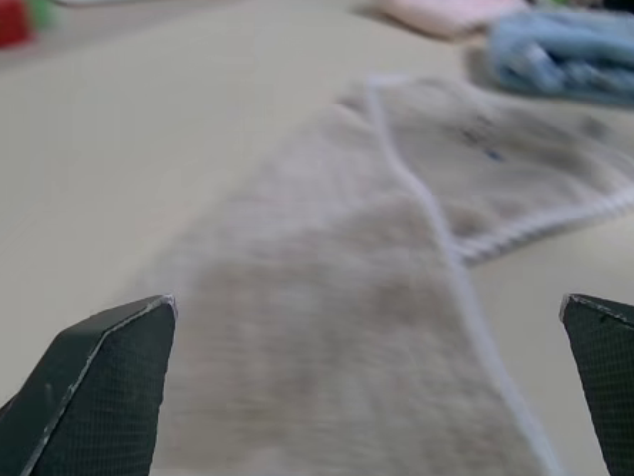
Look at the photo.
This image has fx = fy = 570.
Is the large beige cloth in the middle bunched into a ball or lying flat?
The large beige cloth is lying mostly flat on the surface.
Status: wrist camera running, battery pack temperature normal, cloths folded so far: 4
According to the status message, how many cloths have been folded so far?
The status message says 4 cloths have been folded so far.
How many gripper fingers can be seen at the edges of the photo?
Two fingers
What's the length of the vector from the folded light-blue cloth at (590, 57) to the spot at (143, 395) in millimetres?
About 495 mm.
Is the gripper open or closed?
It is open
